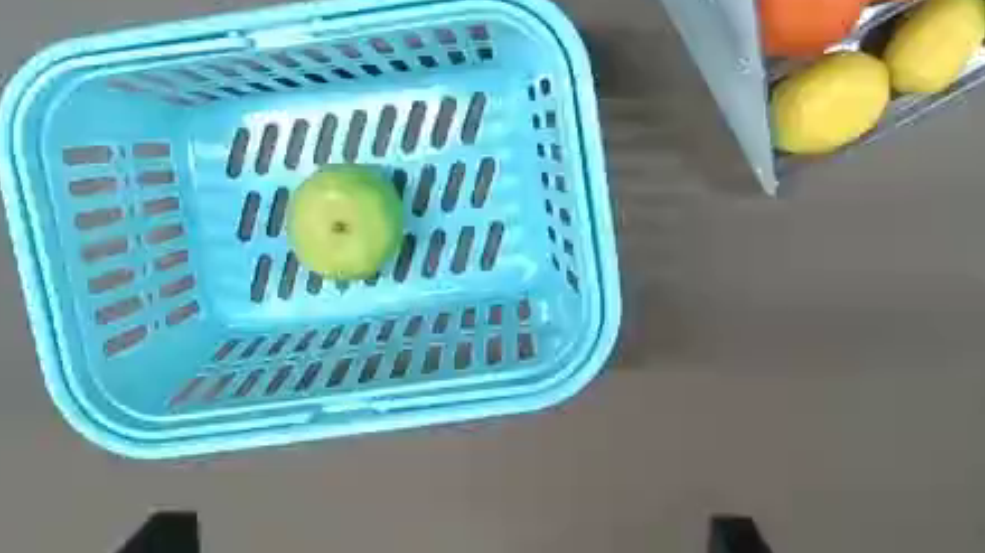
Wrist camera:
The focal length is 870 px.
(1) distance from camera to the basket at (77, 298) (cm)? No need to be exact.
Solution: About 49 centimeters
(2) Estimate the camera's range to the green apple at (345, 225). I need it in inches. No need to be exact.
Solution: About 23 inches
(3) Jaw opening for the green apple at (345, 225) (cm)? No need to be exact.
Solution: About 8 centimeters
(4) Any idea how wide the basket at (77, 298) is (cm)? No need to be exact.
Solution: About 32 centimeters
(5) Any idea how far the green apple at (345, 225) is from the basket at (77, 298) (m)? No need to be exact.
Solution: About 0.17 meters
